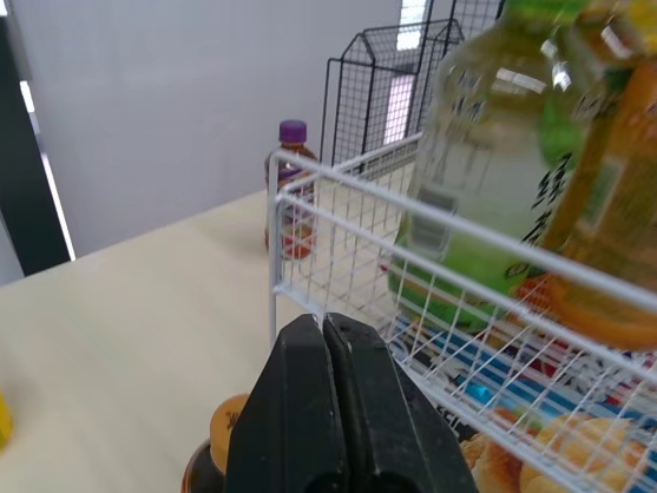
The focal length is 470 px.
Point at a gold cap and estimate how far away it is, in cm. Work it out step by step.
Pixel: (225, 415)
Edge pixels: (213, 462), (233, 396)
Size in the image = √((233 - 213)² + (462 - 396)²) = 69 px
Physical size ≈ 2.6 cm
Distance = focal length · physical size / size in the image = 470 · 2.6 / 69 = 17.7 cm
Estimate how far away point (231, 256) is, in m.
0.57
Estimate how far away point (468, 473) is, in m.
0.06
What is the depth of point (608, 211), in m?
0.19
